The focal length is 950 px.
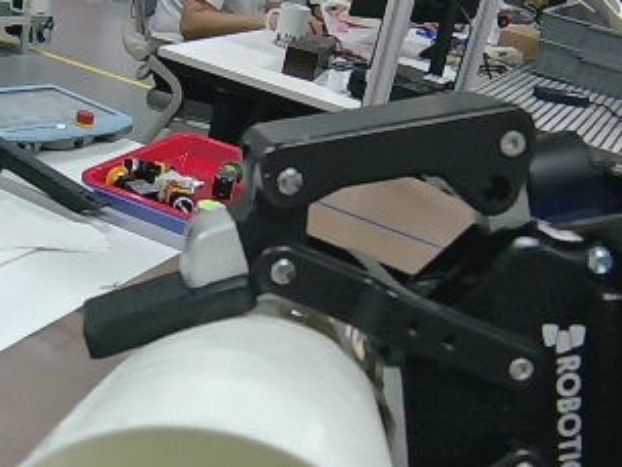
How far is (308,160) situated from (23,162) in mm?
1134

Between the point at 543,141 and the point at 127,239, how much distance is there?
926 mm

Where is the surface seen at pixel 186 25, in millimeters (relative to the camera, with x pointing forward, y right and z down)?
(2653, -352, -589)

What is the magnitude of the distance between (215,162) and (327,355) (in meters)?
1.266

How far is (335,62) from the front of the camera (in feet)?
7.385

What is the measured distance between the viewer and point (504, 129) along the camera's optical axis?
20.7 centimetres

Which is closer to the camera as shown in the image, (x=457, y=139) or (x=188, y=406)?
(x=188, y=406)

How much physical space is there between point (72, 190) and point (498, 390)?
3.513 feet

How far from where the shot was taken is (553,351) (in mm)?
217

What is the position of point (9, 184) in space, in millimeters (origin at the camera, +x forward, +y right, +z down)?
(1260, -411, -67)

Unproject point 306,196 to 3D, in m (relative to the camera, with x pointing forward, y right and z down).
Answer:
(0.198, -0.001, -0.008)

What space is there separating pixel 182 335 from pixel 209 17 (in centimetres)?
252.3

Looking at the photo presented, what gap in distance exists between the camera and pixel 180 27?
2.691 meters

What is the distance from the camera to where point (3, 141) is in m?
1.294

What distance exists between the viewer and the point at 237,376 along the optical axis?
161 mm

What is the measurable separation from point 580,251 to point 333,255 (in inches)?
2.21

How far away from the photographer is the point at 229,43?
2386 mm

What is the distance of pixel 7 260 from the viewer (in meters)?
1.067

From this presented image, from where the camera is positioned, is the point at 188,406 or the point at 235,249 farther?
the point at 235,249

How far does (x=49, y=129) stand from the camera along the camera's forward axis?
1385 mm
